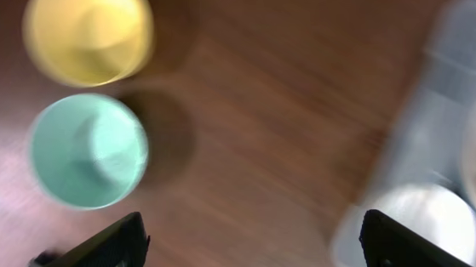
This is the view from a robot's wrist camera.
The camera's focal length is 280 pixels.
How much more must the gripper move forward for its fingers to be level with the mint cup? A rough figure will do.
Approximately 21 centimeters
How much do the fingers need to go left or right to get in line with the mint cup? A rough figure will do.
Left by 20 centimeters
